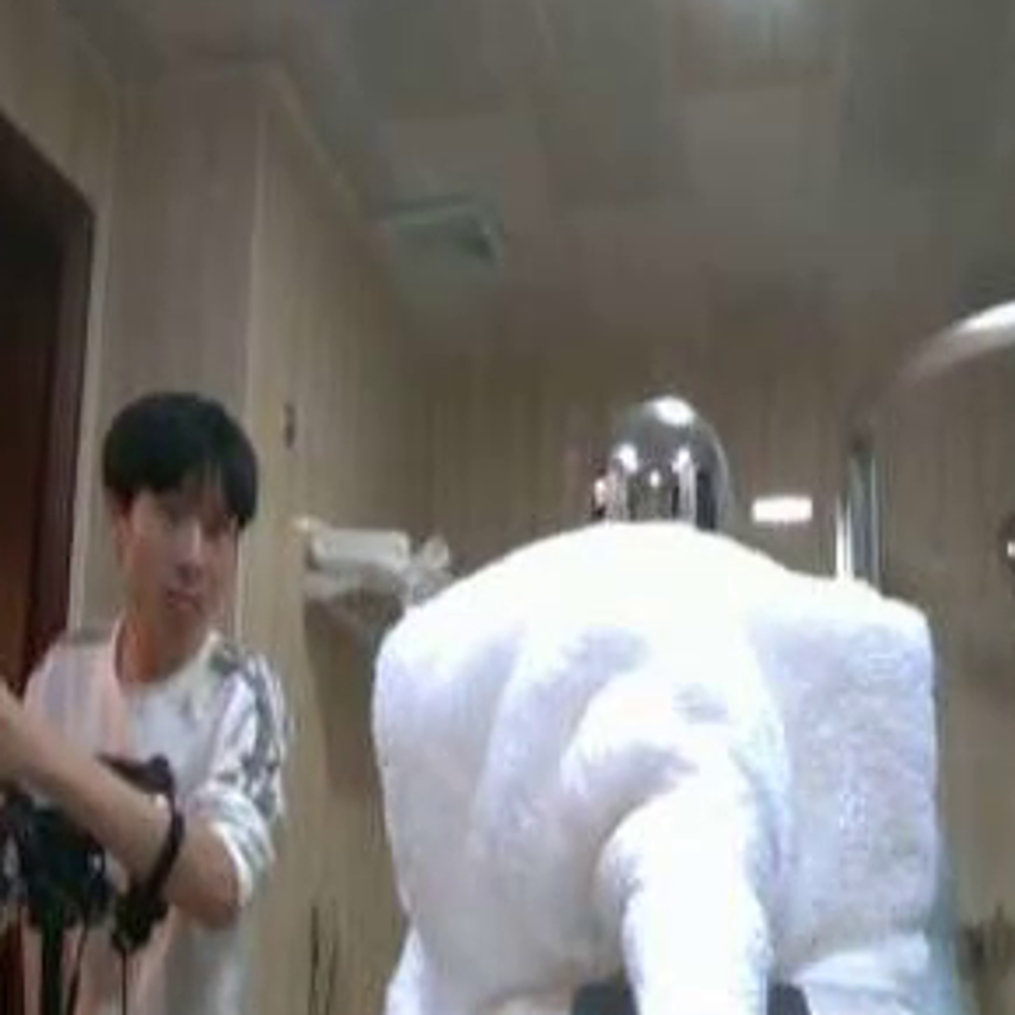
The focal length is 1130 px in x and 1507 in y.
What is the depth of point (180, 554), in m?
1.477
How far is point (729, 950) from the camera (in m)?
0.187
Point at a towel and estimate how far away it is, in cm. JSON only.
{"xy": [659, 740], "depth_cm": 21.0}
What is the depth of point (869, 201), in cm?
243.7
